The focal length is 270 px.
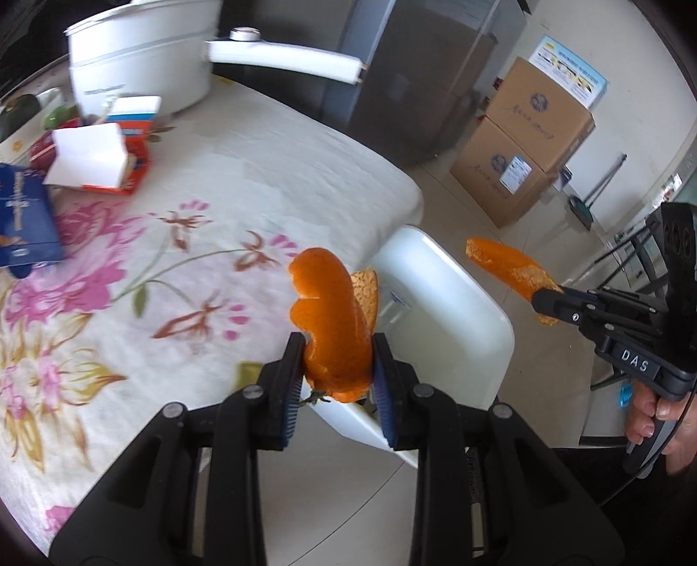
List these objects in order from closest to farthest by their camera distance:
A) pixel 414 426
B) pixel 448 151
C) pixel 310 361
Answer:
pixel 414 426, pixel 310 361, pixel 448 151

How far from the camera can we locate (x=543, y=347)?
641mm

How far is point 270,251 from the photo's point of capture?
193mm

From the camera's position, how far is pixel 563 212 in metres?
1.38

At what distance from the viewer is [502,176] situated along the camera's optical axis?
0.79 m

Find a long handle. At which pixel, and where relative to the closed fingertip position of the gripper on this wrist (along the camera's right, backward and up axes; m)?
(290, 58), offset (-0.055, -0.112, 0.295)

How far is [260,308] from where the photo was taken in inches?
6.59

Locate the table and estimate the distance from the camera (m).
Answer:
[270,174], 0.239 m

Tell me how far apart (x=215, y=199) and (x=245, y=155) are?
2.88 inches

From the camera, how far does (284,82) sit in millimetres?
458

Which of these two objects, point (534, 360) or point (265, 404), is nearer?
point (265, 404)

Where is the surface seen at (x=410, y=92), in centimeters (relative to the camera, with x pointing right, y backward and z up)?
(15.7, -46.2, 38.8)

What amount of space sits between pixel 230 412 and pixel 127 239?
0.18 metres

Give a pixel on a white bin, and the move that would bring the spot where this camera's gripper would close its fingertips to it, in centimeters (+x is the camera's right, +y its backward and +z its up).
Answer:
(462,305), offset (16.8, -19.8, -0.7)

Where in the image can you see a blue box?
(24,218)

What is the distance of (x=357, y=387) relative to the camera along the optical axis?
0.10 meters

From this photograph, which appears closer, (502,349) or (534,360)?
(502,349)

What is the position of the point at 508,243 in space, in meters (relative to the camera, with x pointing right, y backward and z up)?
(0.639, -0.845, 0.114)

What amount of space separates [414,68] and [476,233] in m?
0.58

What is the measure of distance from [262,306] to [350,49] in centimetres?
42.7

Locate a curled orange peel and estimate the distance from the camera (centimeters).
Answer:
[329,305], 9.2 centimeters

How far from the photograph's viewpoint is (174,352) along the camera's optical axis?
13.6 cm
